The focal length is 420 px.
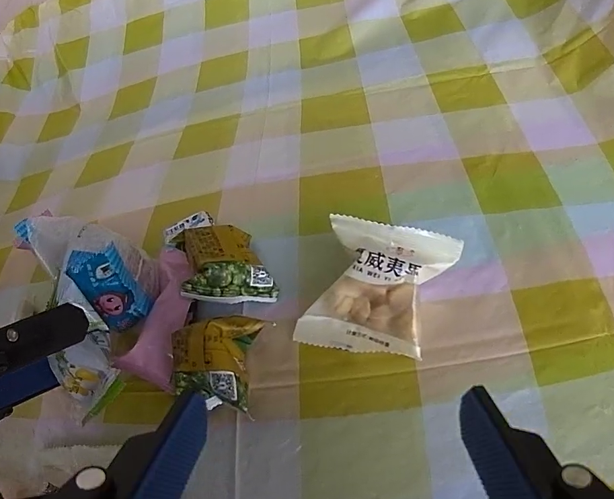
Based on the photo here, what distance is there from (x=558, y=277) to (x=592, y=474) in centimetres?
16.1

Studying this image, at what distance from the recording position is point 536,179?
0.244 metres

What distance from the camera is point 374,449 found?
16.3cm

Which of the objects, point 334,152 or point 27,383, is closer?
point 27,383

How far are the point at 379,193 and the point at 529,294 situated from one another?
0.373 ft

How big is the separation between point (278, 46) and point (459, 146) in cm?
24.5

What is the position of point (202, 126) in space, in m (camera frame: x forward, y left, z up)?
(0.366, 0.097, 0.115)

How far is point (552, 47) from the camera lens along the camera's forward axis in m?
0.294

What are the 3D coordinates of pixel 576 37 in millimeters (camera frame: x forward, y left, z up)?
(273, -231, 195)

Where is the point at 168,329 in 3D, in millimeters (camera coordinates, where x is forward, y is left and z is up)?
(197, 70, -39)

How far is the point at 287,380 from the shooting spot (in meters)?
0.193

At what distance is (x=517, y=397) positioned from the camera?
16.2 centimetres

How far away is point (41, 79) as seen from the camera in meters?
0.468

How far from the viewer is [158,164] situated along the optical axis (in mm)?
342

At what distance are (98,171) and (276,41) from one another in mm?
232

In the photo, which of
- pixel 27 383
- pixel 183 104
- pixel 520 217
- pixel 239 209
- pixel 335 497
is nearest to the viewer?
pixel 335 497

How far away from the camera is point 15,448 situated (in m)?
0.193

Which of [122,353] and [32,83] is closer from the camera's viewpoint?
[122,353]

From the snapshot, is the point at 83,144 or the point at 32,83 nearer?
the point at 83,144

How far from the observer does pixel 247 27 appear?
1.430 ft

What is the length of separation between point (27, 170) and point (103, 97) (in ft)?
0.418

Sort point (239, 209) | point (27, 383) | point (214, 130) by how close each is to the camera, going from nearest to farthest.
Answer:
point (27, 383) → point (239, 209) → point (214, 130)

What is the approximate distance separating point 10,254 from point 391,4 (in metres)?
0.461
